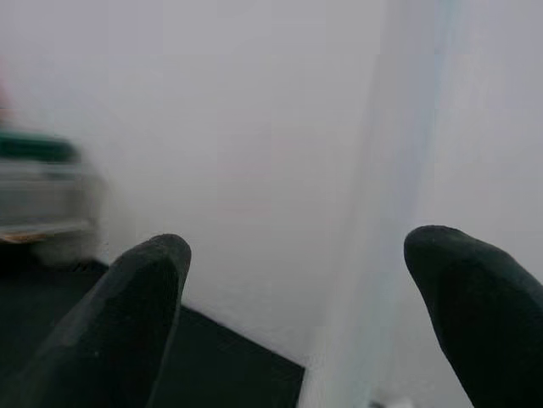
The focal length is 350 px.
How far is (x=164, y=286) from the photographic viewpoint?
77mm

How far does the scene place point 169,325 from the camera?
0.258 ft

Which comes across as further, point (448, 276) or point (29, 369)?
point (448, 276)

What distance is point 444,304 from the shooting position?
0.268 ft

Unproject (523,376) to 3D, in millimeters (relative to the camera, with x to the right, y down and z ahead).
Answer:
(46, 32, 63)

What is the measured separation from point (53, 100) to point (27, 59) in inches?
4.87

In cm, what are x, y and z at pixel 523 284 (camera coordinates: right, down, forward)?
(4.9, 1.6, 6.7)

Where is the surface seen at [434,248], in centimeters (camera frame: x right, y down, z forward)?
(4.1, 1.2, 8.8)

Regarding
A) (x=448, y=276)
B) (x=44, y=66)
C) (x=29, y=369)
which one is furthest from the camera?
(x=44, y=66)

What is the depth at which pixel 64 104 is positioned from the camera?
839mm

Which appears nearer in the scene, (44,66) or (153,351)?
(153,351)

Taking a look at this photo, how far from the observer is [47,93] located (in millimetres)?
849

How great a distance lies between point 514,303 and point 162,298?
0.233ft

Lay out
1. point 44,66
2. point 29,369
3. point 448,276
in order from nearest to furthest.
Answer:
point 29,369 → point 448,276 → point 44,66

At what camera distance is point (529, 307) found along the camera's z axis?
2.51 inches

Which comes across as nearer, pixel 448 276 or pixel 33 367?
pixel 33 367

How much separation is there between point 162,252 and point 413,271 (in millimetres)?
69

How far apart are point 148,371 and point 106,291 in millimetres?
17

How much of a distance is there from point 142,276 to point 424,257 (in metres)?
0.070

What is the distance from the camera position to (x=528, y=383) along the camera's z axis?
63 mm

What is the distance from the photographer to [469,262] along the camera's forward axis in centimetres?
7.6

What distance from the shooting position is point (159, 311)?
0.074m
